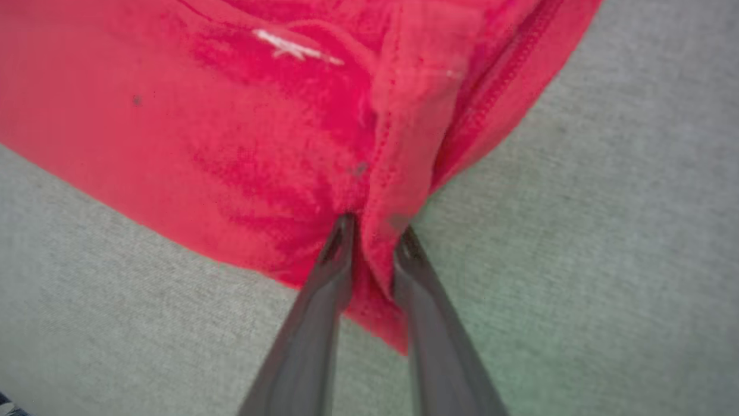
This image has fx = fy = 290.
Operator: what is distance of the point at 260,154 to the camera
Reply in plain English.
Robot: Approximately 9.8cm.
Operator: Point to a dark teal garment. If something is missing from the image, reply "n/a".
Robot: n/a
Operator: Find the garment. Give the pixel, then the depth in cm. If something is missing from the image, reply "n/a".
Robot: 197,113, 10.0cm
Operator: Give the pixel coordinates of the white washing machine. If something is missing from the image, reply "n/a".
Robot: n/a
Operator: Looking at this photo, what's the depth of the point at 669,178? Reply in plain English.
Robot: Roughly 8.8cm.
